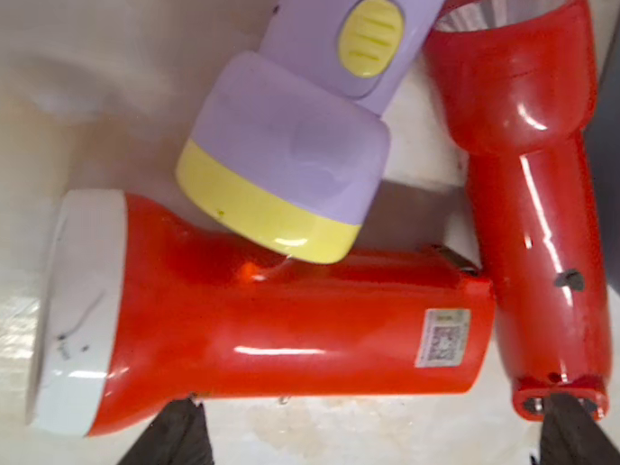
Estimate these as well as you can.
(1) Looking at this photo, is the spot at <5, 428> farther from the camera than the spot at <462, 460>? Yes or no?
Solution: no
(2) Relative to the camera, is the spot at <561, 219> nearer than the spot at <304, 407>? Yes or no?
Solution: yes
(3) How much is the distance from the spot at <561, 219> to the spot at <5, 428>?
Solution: about 6.1 inches
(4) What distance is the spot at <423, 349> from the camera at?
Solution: about 6.6 inches
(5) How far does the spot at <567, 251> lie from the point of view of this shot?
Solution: about 6.4 inches
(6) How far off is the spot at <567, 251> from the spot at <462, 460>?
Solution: about 3.7 inches
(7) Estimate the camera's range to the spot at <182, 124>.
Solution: about 6.3 inches
